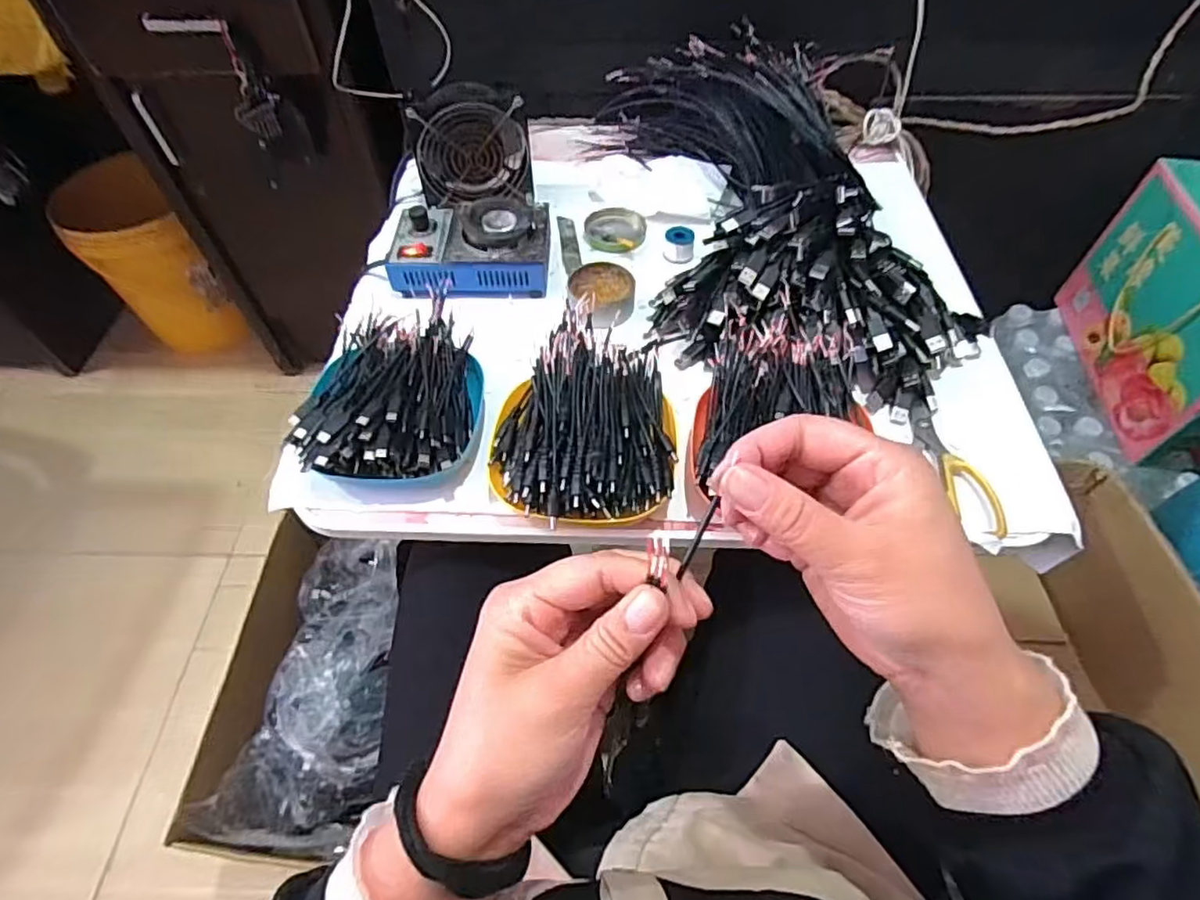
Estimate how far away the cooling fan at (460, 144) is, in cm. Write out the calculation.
Edges: (409, 142), (528, 142)
Actual size ≈ 12.6 cm
Size in pixels = 528 − 409 = 119 px
Focal length ≈ 630 px
Depth = focal length × actual size / size in pixels = 630 × 12.6 / 119 = 66.7 cm
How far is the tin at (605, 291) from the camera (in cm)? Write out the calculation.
Edges: (567, 294), (635, 294)
Actual size ≈ 6.5 cm
Size in pixels = 635 − 567 = 68 px
Depth = focal length × actual size / size in pixels = 630 × 6.5 / 68 = 60.2 cm
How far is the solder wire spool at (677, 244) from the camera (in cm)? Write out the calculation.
Edges: (679, 225), (679, 264)
Actual size ≈ 4.0 cm
Size in pixels = 264 − 225 = 39 px
Depth = focal length × actual size / size in pixels = 630 × 4.0 / 39 = 64.6 cm
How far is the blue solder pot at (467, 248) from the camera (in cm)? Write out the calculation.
Edges: (387, 255), (549, 255)
Actual size ≈ 15.8 cm
Size in pixels = 549 − 387 = 162 px
Depth = focal length × actual size / size in pixels = 630 × 15.8 / 162 = 61.4 cm
